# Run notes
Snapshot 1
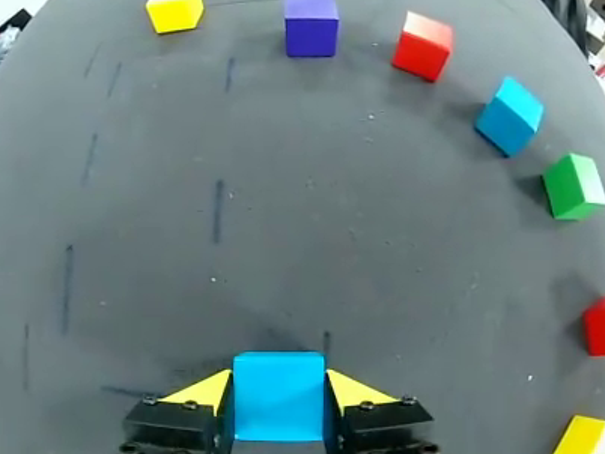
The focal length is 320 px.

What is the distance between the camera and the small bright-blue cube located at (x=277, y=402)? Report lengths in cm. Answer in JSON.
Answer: {"result_cm": 8.8}
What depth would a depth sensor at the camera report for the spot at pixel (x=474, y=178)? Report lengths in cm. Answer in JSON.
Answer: {"result_cm": 15.4}
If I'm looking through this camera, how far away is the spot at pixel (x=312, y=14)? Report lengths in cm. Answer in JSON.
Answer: {"result_cm": 15.1}
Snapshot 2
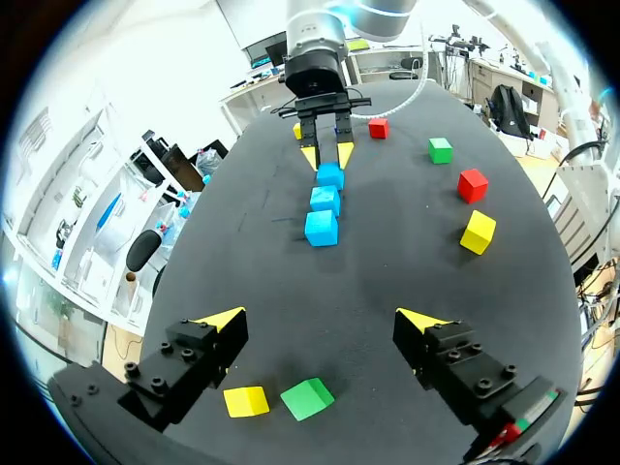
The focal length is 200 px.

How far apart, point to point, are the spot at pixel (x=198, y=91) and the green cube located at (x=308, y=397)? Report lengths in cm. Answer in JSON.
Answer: {"result_cm": 302.3}
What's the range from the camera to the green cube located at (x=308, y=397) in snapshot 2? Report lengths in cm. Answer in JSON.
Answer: {"result_cm": 12.5}
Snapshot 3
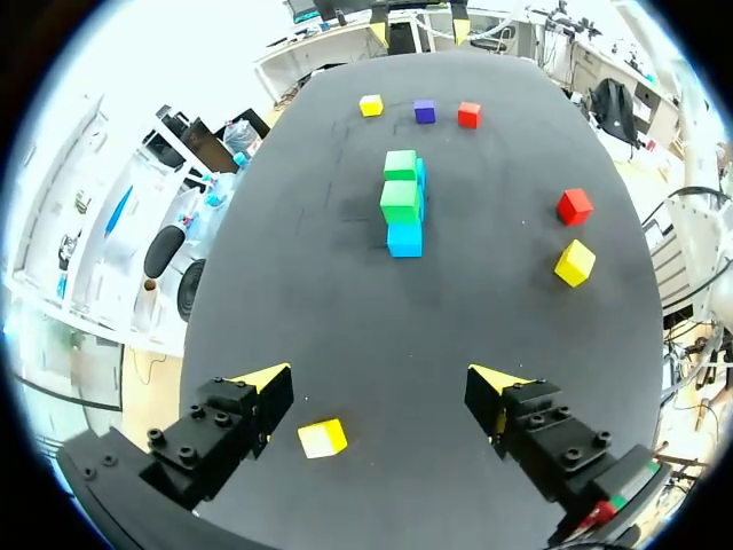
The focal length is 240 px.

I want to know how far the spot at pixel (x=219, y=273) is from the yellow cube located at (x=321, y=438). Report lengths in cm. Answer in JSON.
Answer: {"result_cm": 28.0}
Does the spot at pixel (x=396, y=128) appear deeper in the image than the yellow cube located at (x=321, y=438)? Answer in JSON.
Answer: {"result": true}
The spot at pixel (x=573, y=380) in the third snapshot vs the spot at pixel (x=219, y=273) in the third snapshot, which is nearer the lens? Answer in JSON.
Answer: {"result": "spot at pixel (x=573, y=380) in the third snapshot"}
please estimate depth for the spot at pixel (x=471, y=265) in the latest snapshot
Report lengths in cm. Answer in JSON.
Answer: {"result_cm": 22.5}
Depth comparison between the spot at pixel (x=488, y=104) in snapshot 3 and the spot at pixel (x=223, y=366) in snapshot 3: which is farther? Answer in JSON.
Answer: {"result": "spot at pixel (x=488, y=104) in snapshot 3"}
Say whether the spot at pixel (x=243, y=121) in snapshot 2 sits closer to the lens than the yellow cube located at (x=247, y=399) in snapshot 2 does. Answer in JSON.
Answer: {"result": false}
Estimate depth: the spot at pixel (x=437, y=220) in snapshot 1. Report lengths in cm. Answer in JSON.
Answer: {"result_cm": 14.5}
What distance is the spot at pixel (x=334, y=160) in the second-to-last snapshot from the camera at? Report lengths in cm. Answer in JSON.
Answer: {"result_cm": 33.4}
